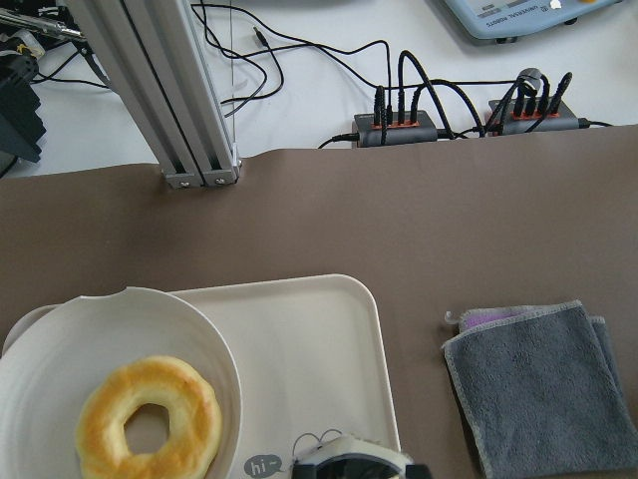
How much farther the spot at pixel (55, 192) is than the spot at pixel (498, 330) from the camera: 6.5 cm.
